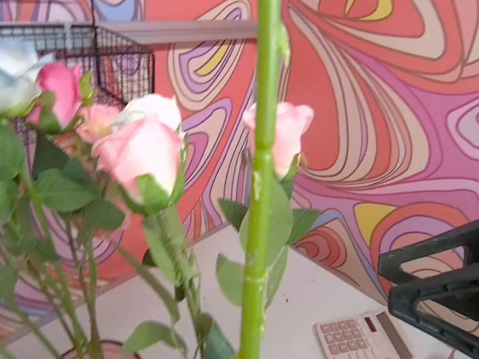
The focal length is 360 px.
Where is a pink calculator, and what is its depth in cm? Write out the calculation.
Location: (366, 351)
Opposite edges: (325, 356), (404, 338)
Size in the image = √((404 − 325)² + (356 − 338)²) = 81 px
Real size ≈ 14.4 cm
Distance from the camera = focal length × real size ÷ size in the image = 360 × 14.4 ÷ 81 = 64.0 cm
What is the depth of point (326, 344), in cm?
65.1
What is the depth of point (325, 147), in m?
0.817
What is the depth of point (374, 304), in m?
0.755
